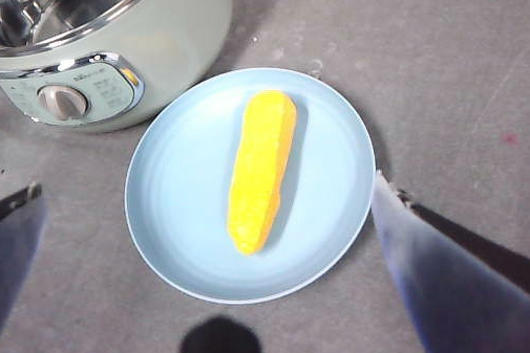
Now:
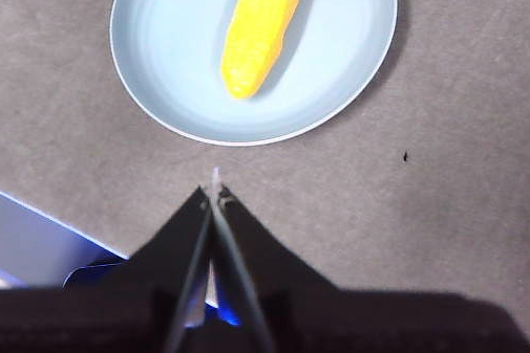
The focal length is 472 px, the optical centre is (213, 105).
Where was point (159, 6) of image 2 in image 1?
[166, 175]
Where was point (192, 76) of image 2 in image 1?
[203, 237]
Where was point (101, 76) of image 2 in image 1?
[120, 248]
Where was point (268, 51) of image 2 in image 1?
[267, 206]
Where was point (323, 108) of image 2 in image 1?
[328, 253]
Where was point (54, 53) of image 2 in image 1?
[75, 232]
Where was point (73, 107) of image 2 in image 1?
[96, 282]
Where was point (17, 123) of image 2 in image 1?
[43, 305]
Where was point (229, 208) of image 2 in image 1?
on the gripper
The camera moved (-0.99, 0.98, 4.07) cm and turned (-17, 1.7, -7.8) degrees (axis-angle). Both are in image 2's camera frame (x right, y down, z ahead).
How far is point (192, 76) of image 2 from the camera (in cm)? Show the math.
Same point in image 1: (203, 237)
Lens distortion: small
Corrected for the turn = (203, 237) rotated by (17, -1.7, 7.8) degrees = (182, 91)
Disparity in y = 91 - 76 = 15 px
Pixels from centre = 91 - 105 = -14 px
Depth = (focal length × move down - pixels from centre × move ahead) / disparity = (472 × 0.98 - (-14) × 4.07) / 15 = (462.56 - (-56.98)) / 15 = 519.54 / 15 = 34.6 cm
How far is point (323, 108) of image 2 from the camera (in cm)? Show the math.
Same point in image 1: (328, 253)
Lens distortion: small
Corrected for the turn = (328, 253) rotated by (17, -1.7, 7.8) degrees = (297, 121)
Disparity in x = 297 - 323 = -26 px
Pixels from centre = 297 - 213 = 84 px
Depth = (focal length × move right - pixels from centre × move ahead) / disparity = (472 × (-0.99) - 84 × 4.07) / (-26) = (-467.28 - 341.88) / (-26) = -809.16 / (-26) = 31.1 cm
